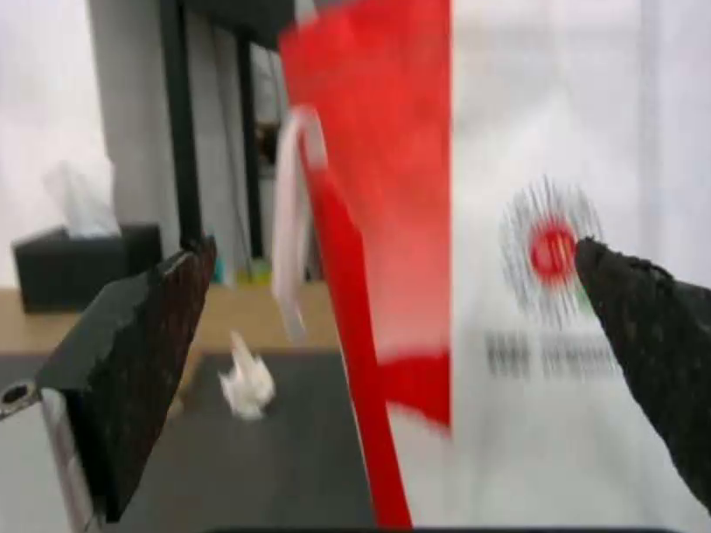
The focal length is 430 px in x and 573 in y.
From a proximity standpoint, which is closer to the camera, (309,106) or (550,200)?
(550,200)

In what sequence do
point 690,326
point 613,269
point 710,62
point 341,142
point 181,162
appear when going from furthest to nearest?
1. point 181,162
2. point 341,142
3. point 710,62
4. point 613,269
5. point 690,326

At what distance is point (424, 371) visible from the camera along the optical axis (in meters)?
0.217

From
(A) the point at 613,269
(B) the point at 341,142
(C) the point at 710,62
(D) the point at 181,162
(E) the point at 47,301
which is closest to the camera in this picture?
(A) the point at 613,269

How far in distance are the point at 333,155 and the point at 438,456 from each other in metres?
0.132

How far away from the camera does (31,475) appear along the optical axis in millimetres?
62

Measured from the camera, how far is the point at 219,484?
0.392 metres

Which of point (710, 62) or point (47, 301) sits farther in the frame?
point (47, 301)

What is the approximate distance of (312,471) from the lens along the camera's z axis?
1.329 feet

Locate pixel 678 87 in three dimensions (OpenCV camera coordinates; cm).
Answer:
(13.4, -5.6, 17.4)

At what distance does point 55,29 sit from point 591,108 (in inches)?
36.03

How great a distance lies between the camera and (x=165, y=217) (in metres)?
1.011

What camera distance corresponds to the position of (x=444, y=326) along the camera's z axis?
20.7cm

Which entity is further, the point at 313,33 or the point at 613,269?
the point at 313,33

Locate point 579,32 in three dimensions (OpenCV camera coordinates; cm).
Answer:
(9.5, -7.4, 17.7)

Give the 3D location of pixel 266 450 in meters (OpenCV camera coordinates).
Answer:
(-0.090, 0.138, 0.430)

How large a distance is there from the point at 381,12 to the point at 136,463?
17.3 cm

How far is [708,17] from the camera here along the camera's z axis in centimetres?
16.8

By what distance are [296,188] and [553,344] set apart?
0.508ft

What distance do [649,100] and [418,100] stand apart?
97 millimetres

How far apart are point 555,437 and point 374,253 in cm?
11.0

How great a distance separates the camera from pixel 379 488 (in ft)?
0.866

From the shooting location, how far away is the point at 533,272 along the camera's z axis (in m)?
0.192
